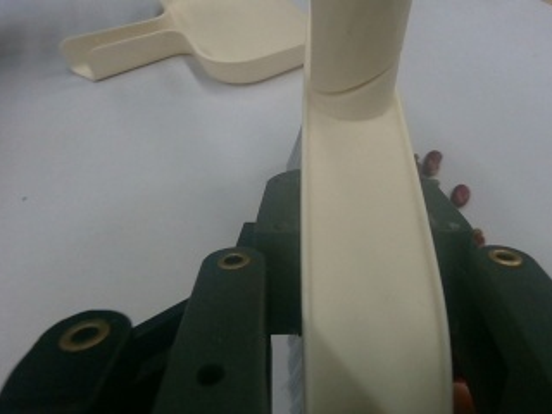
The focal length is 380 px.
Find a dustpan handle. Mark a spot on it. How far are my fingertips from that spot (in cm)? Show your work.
Where the fingertips would meet: at (349, 228), depth ≈ 11.2 cm
Dustpan handle: at (106, 52), depth ≈ 26.0 cm
Ahead = object depth - fingertip depth = 26.0 - 11.2 = 14.8 cm
Right of the fingertips ≈ -15.8 cm
Down from the fingertips ≈ -11.4 cm
Straight-line distance = sqrt(ahead^2 + right^2 + down^2) = sqrt(14.8^2 + (-15.8)^2 + (-11.4)^2) = 24.5 cm
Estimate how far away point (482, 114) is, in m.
0.227
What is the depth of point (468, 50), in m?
0.273
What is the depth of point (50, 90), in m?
0.266
